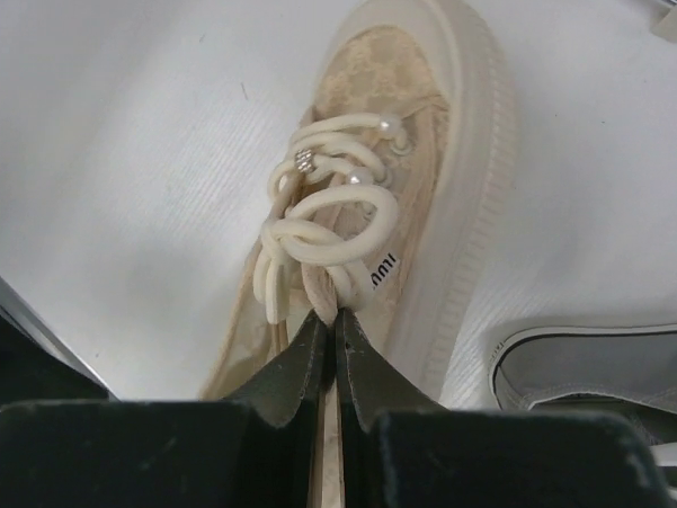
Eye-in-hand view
Depth estimate for the surface at (210, 149), please. Answer in centimetres. Number only. Answer: 33.7
how far away is the surface at (128, 158) from the camera in this shot
Answer in centimetres. Number only. Answer: 35.3
Roughly how far is the surface at (284, 397) from the surface at (453, 208) in the actual scene (centimetres)? Number only. Answer: 11.7
Does the surface at (309, 33) lie beyond 70 cm of the camera? Answer yes or no. Answer: no
What's the range from the camera to the surface at (284, 397) (centimetres)? Number only. Answer: 7.5
Of the surface at (514, 284) and the surface at (453, 208), which sits deeper in the scene? Answer: surface at (514, 284)
